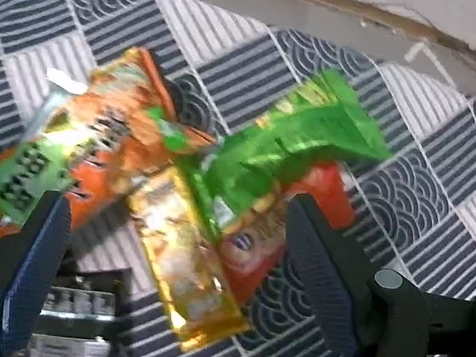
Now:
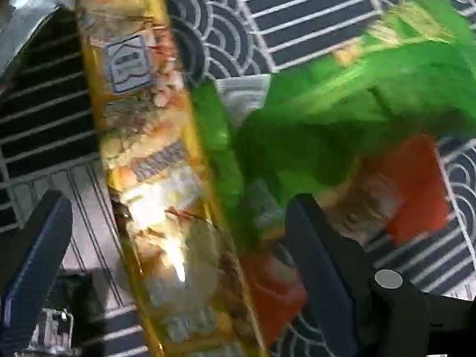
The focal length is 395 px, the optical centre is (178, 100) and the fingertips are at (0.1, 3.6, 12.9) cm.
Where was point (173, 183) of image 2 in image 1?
[169, 203]
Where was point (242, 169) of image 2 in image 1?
[209, 193]
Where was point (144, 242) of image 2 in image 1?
[155, 238]
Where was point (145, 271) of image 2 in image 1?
[157, 255]
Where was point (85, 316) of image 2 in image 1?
[119, 300]
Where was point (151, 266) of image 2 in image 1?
[160, 252]
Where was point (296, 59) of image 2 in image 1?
[242, 123]
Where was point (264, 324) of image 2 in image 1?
[233, 288]
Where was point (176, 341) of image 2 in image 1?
[178, 295]
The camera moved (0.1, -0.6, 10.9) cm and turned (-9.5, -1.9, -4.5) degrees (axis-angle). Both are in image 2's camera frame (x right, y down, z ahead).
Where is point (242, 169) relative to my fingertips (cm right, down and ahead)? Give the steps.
In image 1: (209, 193)
Lens distortion: small
Without the rotation = (209, 193) rotated by (9.5, 1.9, 4.5) degrees = (217, 129)
Shift in y = 129 - 169 = -40 px
Pixels from centre = 129 - 100 = 29 px
Depth = (focal length * move down - pixels from centre * move ahead) / shift = (395 * (-0.6) - 29 * 10.9) / (-40) = (-237 - 316.1) / (-40) = -553.1 / (-40) = 13.8 cm
Right of the camera = (x - centre x) * depth / focal length = (242 - 178) * 13.8 / 395 = 2.2 cm
Down from the camera = (y - centre y) * depth / focal length = (169 - 100) * 13.8 / 395 = 2.4 cm
From the fingertips = (right, down, depth) - fingertips = (2.2, 2.4, 13.8) - (0.1, 3.6, 12.9) = (2.1, -1.2, 0.9) cm
Is that point where the fingertips would close? maybe
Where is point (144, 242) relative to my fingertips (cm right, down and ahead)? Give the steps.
In image 1: (155, 238)
Lens distortion: small
Without the rotation = (155, 238) rotated by (9.5, 1.9, 4.5) degrees = (161, 166)
Shift in y = 166 - 242 = -76 px
Pixels from centre = 166 - 100 = 66 px
Depth = (focal length * move down - pixels from centre * move ahead) / shift = (395 * (-0.6) - 66 * 10.9) / (-76) = (-237 - 719.4) / (-76) = -956.4 / (-76) = 12.6 cm
Right of the camera ~ -1.1 cm
Down from the camera ~ 4.8 cm
From the fingertips = (right, down, depth) - fingertips = (-1.1, 4.8, 12.6) - (0.1, 3.6, 12.9) = (-1.2, 1.2, -0.3) cm
Is that point where the fingertips would close? maybe
